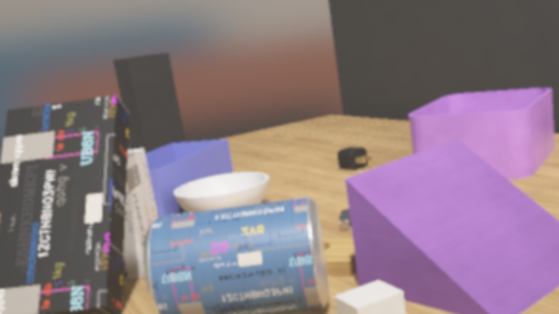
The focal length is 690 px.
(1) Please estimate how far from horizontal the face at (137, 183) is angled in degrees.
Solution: 90 deg
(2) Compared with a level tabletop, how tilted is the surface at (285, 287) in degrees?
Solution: 77 deg
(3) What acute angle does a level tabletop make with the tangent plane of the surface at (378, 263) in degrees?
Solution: 90 deg
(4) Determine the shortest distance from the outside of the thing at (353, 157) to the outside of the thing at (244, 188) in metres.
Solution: 0.142 meters
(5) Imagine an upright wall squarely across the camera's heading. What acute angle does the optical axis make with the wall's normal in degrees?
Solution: 10 deg
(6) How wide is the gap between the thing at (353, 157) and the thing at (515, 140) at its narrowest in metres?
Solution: 0.070 meters
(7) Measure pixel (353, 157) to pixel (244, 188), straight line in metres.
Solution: 0.158 meters
